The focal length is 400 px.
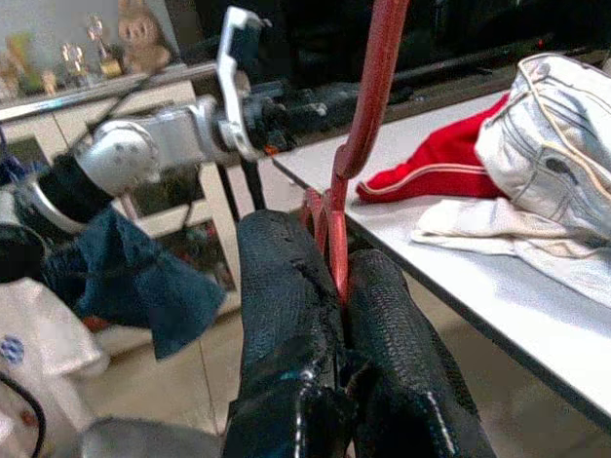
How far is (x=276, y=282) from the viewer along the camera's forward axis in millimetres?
67

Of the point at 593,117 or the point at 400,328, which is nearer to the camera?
the point at 400,328

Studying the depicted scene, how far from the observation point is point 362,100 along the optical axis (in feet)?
0.218

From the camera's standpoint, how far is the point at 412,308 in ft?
0.229

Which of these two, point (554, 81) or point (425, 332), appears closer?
point (425, 332)

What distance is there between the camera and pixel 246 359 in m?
0.061

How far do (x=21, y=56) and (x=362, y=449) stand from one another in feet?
4.618

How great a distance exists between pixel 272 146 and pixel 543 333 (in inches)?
9.73

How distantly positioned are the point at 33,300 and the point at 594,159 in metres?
0.650

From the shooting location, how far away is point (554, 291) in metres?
0.319

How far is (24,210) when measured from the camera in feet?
1.080

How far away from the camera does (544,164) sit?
1.102 feet

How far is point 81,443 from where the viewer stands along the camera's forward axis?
382mm

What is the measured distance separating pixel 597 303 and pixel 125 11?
1.288 meters

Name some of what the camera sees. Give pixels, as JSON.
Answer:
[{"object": "red wire", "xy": [367, 95]}]

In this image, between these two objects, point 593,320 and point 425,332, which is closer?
point 425,332

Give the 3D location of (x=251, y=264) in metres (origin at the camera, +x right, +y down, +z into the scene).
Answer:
(-0.010, 0.007, 0.073)

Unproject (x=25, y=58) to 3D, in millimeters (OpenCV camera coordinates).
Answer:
(-779, -474, 1108)
